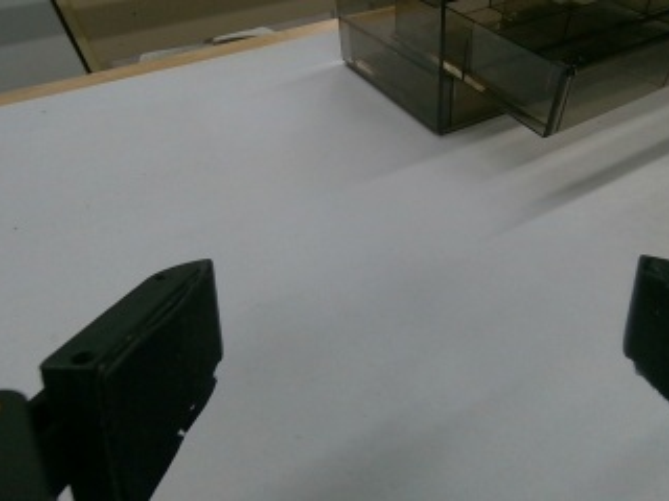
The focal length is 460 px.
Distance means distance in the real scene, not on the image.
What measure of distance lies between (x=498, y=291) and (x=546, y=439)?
0.192 ft

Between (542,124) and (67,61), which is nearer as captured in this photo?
(542,124)

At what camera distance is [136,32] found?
122.6 cm

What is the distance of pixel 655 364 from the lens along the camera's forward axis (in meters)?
0.078

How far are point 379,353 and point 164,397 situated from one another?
0.095m

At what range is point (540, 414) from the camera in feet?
0.442

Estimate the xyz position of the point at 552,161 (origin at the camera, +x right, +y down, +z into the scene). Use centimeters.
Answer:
(11.5, -4.7, 22.9)

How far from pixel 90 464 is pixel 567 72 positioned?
0.196m

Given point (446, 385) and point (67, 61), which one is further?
point (67, 61)

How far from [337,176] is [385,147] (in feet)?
0.123

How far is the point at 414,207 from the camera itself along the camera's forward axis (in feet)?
0.704

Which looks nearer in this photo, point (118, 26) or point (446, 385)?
point (446, 385)

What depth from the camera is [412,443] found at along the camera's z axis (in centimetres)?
13.4

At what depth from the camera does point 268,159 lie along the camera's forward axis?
26.0 centimetres

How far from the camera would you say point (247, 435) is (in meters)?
0.144

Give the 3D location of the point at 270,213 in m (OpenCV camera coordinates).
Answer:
(-0.030, -0.018, 0.224)

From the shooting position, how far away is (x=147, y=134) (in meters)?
0.297
